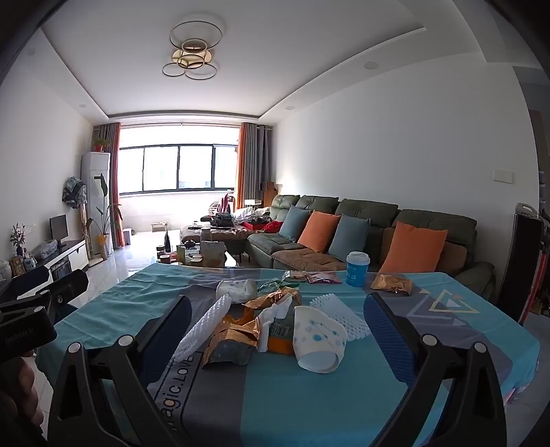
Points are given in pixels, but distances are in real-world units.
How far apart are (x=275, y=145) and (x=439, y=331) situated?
4.207 m

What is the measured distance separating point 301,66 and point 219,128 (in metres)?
2.600

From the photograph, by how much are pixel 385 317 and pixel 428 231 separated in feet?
4.556

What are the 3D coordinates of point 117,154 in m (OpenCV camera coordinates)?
(-2.892, -1.510, 2.783)

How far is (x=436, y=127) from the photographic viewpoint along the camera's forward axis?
3.950 ft

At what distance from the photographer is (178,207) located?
4.795 meters

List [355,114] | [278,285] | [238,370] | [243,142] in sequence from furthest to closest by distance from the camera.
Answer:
[243,142]
[355,114]
[278,285]
[238,370]

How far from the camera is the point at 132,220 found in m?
4.270

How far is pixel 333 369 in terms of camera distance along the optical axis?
8.63 inches

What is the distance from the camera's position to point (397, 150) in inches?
64.39

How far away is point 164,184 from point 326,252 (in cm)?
445.7

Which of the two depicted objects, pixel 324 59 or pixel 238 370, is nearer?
pixel 238 370

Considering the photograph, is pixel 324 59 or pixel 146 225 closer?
pixel 324 59

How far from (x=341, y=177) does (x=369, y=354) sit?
2.404 meters

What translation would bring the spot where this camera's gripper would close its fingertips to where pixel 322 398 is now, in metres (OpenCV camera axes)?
(0.052, 0.148, 0.058)

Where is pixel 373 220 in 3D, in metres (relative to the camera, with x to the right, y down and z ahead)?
(0.847, -0.148, 1.701)

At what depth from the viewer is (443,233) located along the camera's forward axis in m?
1.031

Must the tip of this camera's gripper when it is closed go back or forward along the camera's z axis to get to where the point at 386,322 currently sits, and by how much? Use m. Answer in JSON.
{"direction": "back", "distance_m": 0.051}

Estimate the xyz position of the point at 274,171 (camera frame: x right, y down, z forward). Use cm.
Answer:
(-5.1, -131.4, 403.2)

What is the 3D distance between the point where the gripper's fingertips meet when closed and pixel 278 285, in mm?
310

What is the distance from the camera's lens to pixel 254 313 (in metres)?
0.338

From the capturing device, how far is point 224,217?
322.5 centimetres

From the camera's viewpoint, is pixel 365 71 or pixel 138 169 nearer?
pixel 365 71

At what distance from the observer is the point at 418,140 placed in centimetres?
140.2

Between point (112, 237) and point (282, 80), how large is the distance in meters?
3.713

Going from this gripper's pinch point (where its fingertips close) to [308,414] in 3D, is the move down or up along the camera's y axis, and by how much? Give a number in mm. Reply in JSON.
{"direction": "down", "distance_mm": 152}

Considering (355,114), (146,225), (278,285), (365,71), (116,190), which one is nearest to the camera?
(278,285)
